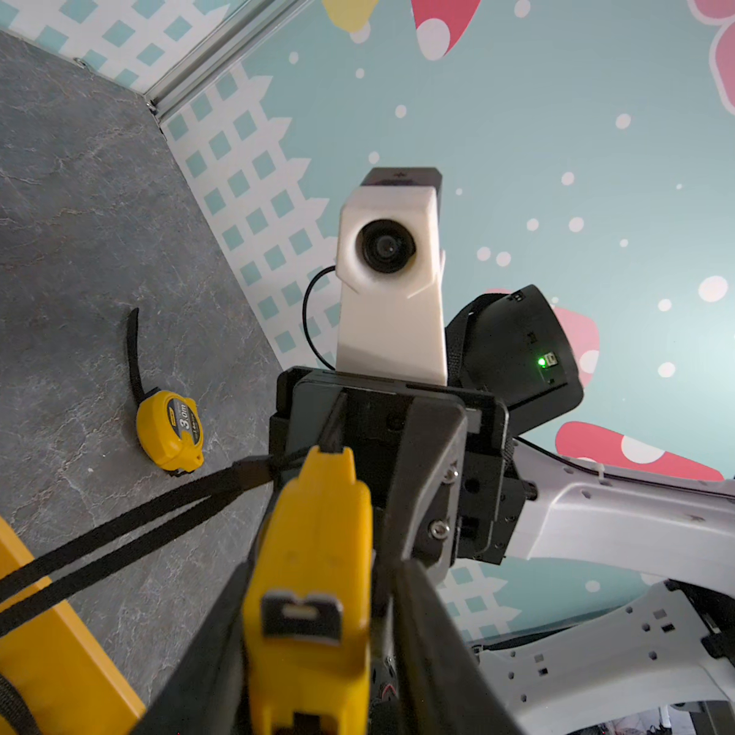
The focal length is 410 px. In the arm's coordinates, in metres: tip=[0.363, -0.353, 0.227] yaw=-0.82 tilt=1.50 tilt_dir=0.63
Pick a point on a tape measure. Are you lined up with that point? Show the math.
Tape measure: at (315, 541)
Spot straight below the gripper: left of the picture
Gap right in the picture ≈ -0.024 m, after correcting for the viewing angle (in raw pixels, the point is right of the landing spot)
Gap up in the picture ≈ -0.005 m
Picture right, in the arm's axes = (cos(yaw), sin(yaw)) = (cos(-0.82), sin(-0.82)) = (0.682, -0.731)
Picture up, in the arm's axes = (-sin(yaw), cos(yaw)) = (0.731, 0.682)
Move = gap right * picture right + gap up * picture up = -0.024 * (0.682, -0.731) + (-0.005) * (0.731, 0.682) = (-0.020, 0.014) m
New position = tip + move = (0.363, -0.353) + (-0.020, 0.014) = (0.343, -0.339) m
Length of the move = sqrt((-0.020)^2 + 0.014^2) = 0.024 m
Lined up (within 0.02 m)? 0.024 >= 0.02, so no
